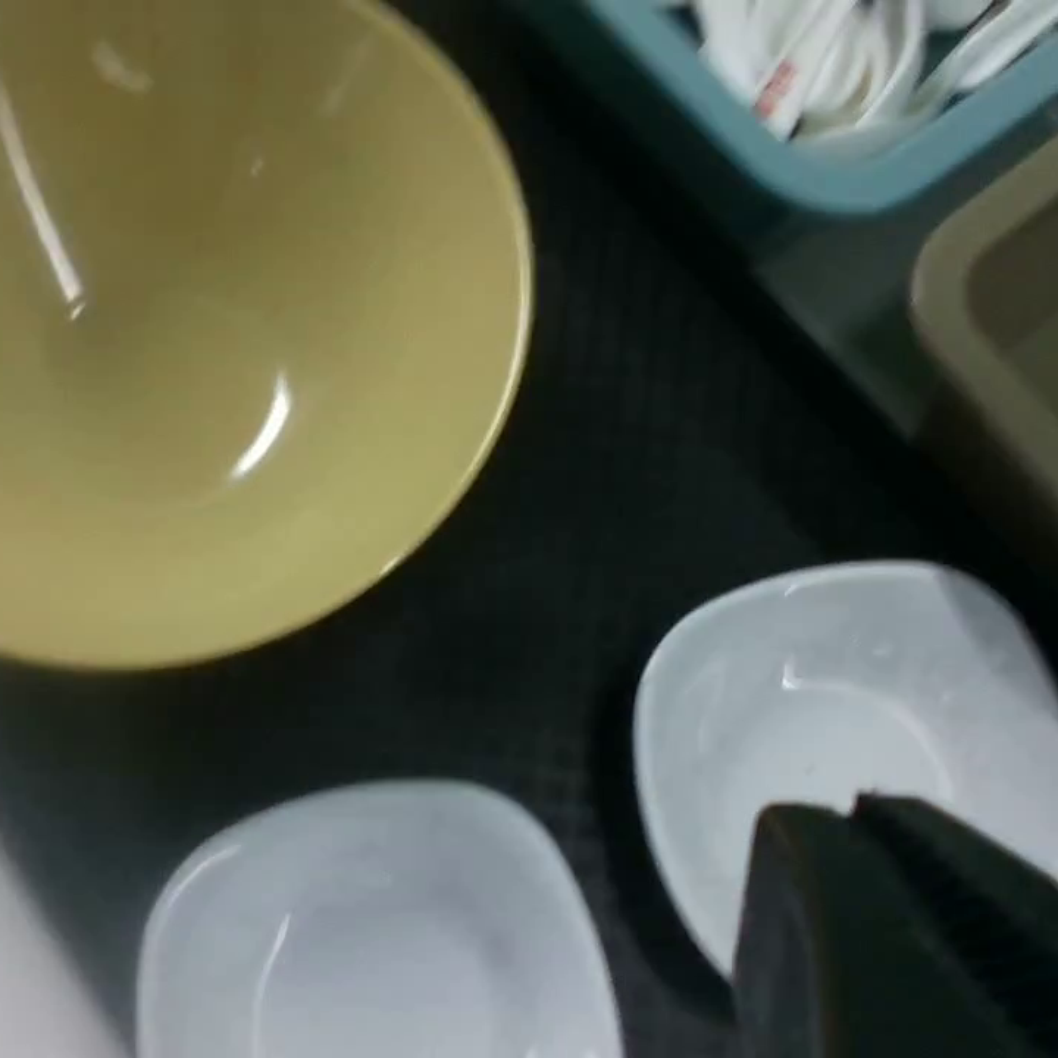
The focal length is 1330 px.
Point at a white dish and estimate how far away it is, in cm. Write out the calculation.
Location: (368, 923)
Endpoints: (150, 919), (589, 919)
Size in the image = 589 - 150 = 439 px
Physical size: about 12.4 cm
Depth = focal length * physical size / size in the image = 1330 * 12.4 / 439 = 37.6 cm
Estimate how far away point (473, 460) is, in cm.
35.2
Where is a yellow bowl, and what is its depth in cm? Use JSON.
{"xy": [132, 299], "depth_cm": 44.7}
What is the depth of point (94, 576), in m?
0.390
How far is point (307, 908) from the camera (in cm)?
38.8
